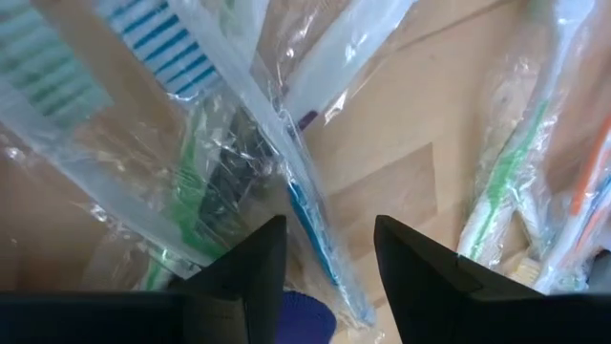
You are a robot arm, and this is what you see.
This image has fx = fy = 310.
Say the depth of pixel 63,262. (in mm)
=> 94 millimetres
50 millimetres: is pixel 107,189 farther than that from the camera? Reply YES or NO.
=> YES
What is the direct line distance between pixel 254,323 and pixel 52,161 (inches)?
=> 2.6 inches
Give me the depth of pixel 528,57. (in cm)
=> 12.3 centimetres
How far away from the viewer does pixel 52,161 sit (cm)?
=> 7.9 centimetres
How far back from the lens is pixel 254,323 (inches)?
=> 2.4 inches
